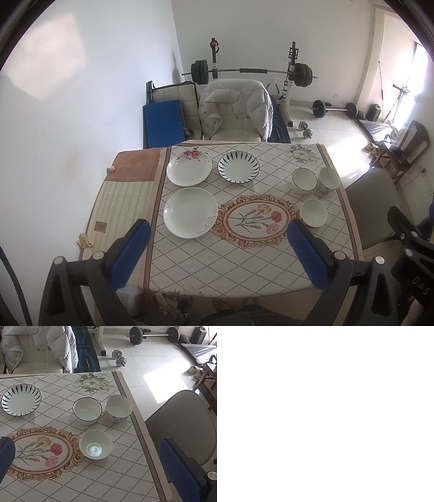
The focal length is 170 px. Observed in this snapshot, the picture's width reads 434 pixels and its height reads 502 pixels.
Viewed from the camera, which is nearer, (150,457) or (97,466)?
(97,466)

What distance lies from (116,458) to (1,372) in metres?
1.122

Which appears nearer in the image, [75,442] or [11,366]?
[75,442]

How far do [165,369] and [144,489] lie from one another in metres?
1.951

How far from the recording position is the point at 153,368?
85.00 inches

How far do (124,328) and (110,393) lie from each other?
2143 millimetres

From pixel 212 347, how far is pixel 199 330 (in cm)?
50.9

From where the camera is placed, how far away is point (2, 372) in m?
1.146

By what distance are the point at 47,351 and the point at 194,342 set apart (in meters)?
2.788

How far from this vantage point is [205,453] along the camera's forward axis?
2.014ft

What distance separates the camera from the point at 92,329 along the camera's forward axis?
88.21 inches

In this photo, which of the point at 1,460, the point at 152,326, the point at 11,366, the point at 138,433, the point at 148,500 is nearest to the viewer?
the point at 1,460

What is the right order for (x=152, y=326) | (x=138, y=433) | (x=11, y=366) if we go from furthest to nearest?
(x=152, y=326), (x=11, y=366), (x=138, y=433)

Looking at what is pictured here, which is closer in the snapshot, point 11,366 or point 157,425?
point 157,425

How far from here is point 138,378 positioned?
6.524 ft

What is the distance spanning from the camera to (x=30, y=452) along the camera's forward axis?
564mm

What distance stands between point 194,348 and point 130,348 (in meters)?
1.261

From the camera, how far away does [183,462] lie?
97mm

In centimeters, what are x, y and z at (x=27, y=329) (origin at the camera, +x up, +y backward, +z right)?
(59.3, -101.6, -56.6)

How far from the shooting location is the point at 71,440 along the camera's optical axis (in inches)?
24.70

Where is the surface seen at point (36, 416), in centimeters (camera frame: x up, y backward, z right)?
(-1.7, -65.2, -28.6)

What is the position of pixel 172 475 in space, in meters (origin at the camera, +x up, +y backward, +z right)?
(-0.042, -0.107, 0.044)

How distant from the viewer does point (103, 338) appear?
2.399 meters
